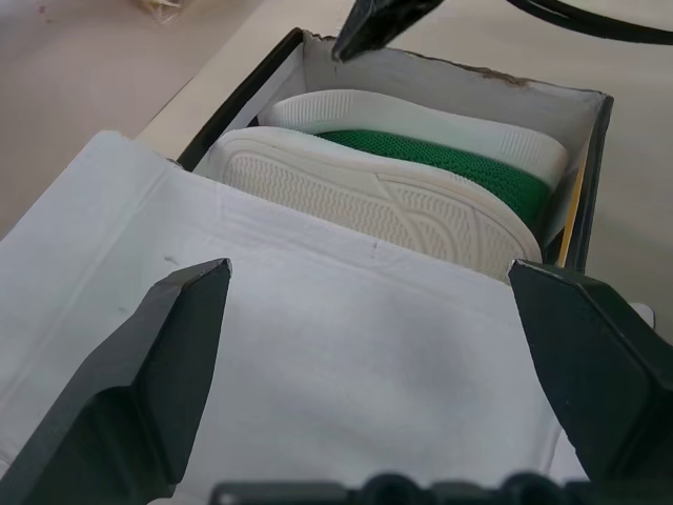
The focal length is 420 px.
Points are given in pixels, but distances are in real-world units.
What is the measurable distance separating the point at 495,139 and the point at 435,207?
59 millimetres

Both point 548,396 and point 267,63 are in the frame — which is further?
point 267,63

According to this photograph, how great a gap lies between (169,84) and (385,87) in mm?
196

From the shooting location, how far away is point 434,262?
0.14m

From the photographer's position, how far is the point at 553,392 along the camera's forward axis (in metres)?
0.08

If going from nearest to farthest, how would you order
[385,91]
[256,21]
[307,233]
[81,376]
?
[81,376]
[307,233]
[385,91]
[256,21]

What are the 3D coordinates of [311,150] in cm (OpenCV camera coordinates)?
(-1.0, -4.5, 17.9)

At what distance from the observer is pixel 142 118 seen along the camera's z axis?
1.015ft

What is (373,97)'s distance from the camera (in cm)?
20.6

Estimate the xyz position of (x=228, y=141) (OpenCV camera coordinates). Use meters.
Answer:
(-0.049, -0.052, 0.189)

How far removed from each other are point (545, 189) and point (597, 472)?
0.15 metres

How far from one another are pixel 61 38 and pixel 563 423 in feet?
1.53

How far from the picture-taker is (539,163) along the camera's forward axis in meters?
0.19

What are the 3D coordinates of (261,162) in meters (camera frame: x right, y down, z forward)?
(-0.033, -0.041, 0.184)

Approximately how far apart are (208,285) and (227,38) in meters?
0.34

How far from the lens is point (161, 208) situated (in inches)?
6.11

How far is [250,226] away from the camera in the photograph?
154mm

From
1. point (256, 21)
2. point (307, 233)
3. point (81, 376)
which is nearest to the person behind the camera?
point (81, 376)

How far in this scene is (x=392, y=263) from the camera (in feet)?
0.46

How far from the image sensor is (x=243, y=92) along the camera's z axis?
21.4cm

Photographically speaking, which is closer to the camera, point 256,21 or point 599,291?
point 599,291

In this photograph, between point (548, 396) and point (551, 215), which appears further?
point (551, 215)

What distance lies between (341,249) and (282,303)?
0.03 metres
